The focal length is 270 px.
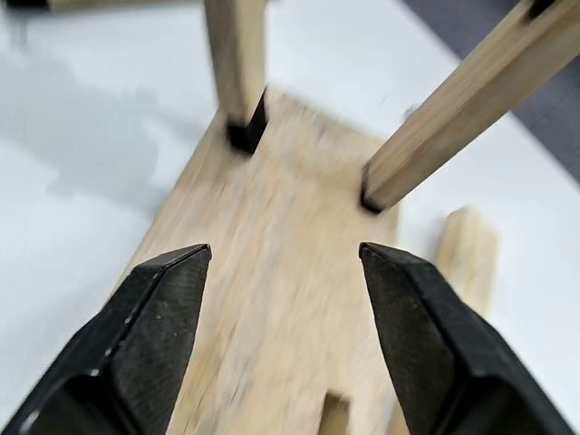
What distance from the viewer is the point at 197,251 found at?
91 millimetres

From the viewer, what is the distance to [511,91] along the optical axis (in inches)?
4.54

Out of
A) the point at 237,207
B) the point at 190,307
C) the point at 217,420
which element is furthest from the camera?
the point at 237,207

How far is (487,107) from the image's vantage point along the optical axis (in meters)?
0.123

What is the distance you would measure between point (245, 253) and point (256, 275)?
14 millimetres

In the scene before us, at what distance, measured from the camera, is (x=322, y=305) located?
15.2 centimetres

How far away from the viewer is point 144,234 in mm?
145

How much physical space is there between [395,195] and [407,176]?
17 mm

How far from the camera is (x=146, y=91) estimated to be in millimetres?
180

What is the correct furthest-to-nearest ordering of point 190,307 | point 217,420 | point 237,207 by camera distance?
point 237,207 > point 217,420 > point 190,307

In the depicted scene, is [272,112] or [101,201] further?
[272,112]

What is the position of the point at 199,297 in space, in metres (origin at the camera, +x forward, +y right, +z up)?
(0.094, -0.030, -0.022)

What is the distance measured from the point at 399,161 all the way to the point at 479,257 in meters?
0.085

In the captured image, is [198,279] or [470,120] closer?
[198,279]

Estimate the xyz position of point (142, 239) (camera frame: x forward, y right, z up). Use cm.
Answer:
(14.3, -7.5, -0.3)

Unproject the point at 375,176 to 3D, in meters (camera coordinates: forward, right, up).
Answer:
(0.184, 0.059, 0.039)

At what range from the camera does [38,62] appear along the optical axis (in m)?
0.168

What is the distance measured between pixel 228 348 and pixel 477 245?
0.556 feet

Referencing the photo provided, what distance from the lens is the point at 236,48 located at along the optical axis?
126 millimetres

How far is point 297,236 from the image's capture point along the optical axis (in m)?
0.165

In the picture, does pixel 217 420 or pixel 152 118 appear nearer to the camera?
pixel 217 420

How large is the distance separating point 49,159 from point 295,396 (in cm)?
17.6
